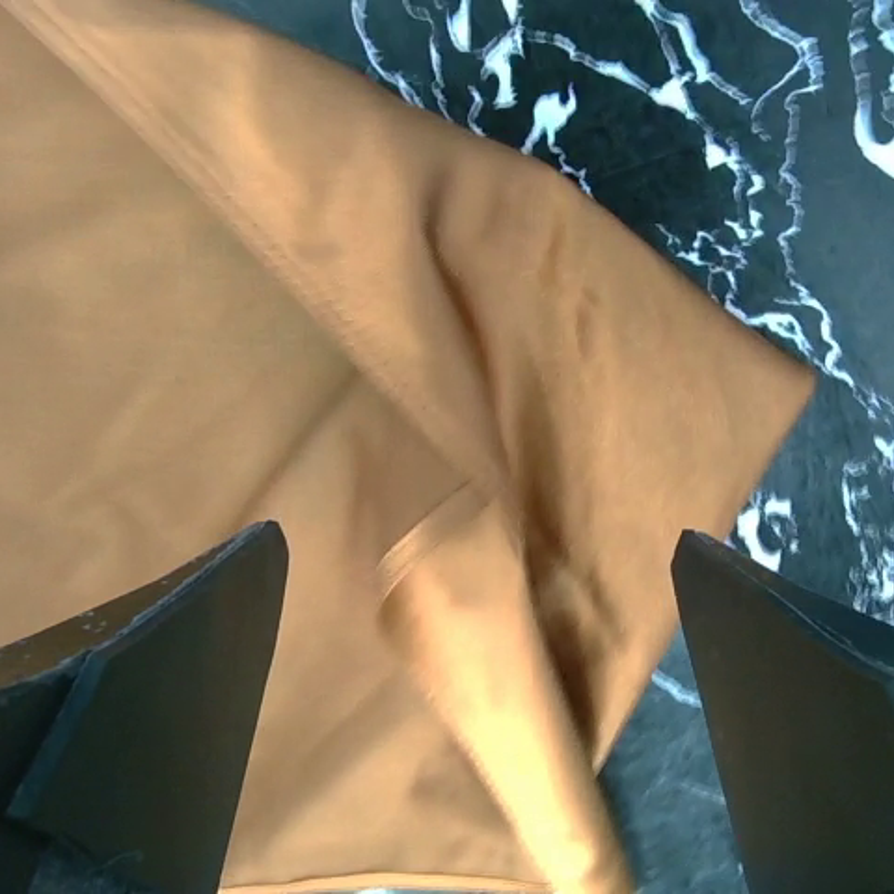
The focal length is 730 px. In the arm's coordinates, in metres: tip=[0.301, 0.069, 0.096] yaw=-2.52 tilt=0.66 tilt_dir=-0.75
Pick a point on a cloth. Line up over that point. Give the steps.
Cloth: at (205, 289)
Going straight down, the gripper lands at: (511, 465)
Error right in the picture ≈ -0.100 m
Error up in the picture ≈ 0.053 m
Picture right, in the arm's axes = (cos(yaw), sin(yaw)) = (cos(-2.52), sin(-2.52)) = (-0.813, -0.582)
Picture up, in the arm's axes = (-sin(yaw), cos(yaw)) = (0.582, -0.813)
Move = error right × picture right + error up × picture up = -0.100 × (-0.813, -0.582) + 0.053 × (0.582, -0.813) = (0.112, 0.015) m
New position = tip + move = (0.301, 0.069) + (0.112, 0.015) = (0.413, 0.084) m
Length of the move = √(0.112² + 0.015²) = 0.113 m
Lined up to begin with (within 0.02 m)? 0.113 ≥ 0.02, so no
